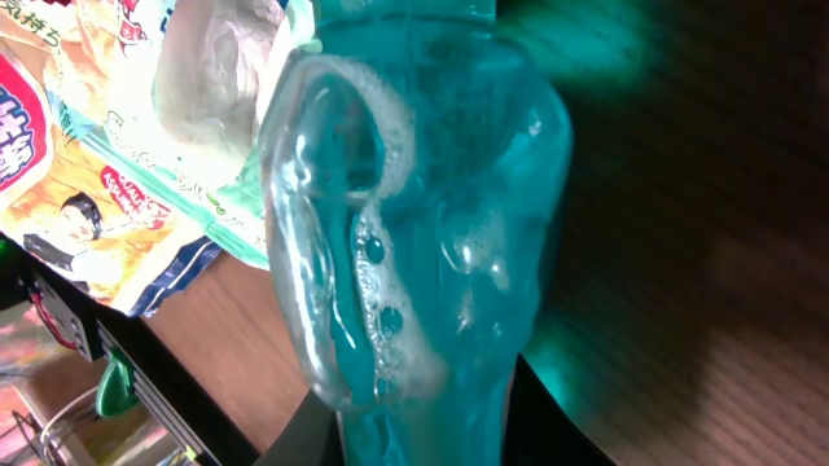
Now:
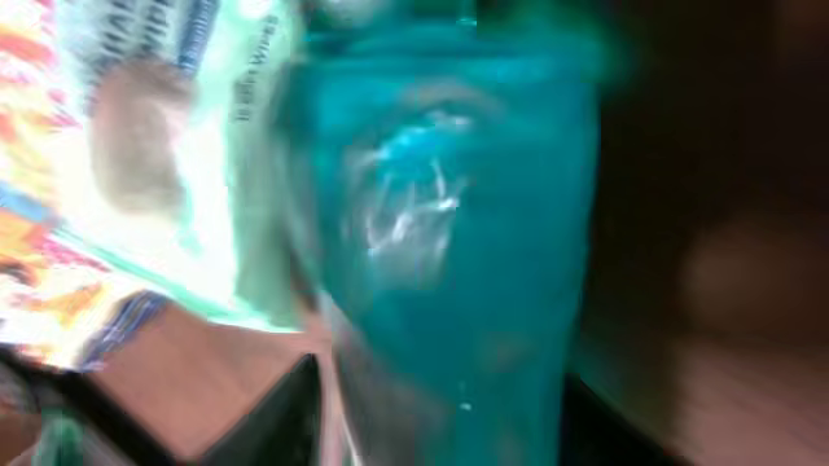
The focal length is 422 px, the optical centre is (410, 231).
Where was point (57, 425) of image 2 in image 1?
[115, 366]
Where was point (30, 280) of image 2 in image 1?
[99, 216]
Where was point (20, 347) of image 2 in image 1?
[86, 286]
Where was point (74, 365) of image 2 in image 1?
[134, 311]
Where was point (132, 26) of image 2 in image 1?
out of view
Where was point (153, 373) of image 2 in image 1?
[205, 325]
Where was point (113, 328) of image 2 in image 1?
[172, 273]
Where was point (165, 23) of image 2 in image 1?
out of view
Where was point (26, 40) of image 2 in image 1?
out of view
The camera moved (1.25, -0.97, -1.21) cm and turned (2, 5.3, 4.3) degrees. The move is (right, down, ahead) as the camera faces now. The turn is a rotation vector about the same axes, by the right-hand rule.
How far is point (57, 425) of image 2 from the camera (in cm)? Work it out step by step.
Match in image 1: (115, 366)
Lens distortion: small
Corrected for the turn = (115, 366) rotated by (-2, -5.3, -4.3) degrees = (61, 418)
Parallax in y = 418 - 425 = -7 px, too small to triangulate
Depth by eye ≈ 30.0 cm
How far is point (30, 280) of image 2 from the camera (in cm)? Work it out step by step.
Match in image 1: (99, 216)
Lens distortion: small
Corrected for the turn = (99, 216) rotated by (-2, -5.3, -4.3) degrees = (34, 257)
Parallax in y = 257 - 280 = -23 px
Pixels from centre = 257 - 231 = 26 px
Depth = (focal length · move down - pixels from centre · move ahead) / parallax = (422 · (-0.97) - 26 · (-1.21)) / (-23) = (-409.34 - (-31.46)) / (-23) = -377.88 / (-23) = 16.4 cm
